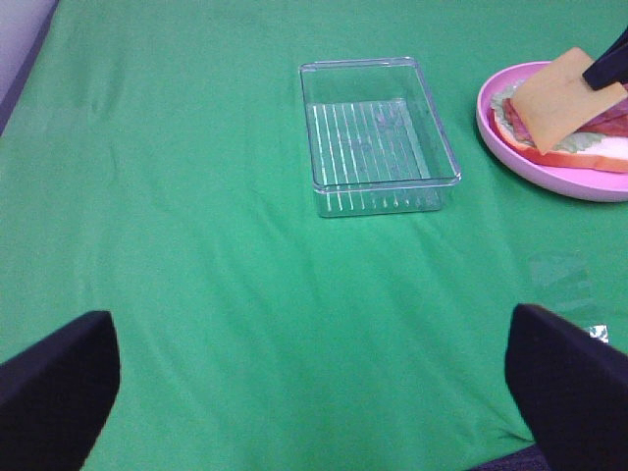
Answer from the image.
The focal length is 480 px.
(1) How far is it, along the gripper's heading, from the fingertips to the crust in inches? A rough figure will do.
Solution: About 15 in along the axis.
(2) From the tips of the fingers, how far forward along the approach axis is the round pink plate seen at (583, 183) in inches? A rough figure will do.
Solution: 13 in more.
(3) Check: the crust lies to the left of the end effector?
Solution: nope
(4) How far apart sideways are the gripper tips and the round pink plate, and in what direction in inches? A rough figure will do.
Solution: My estimate is 10 in to the right.
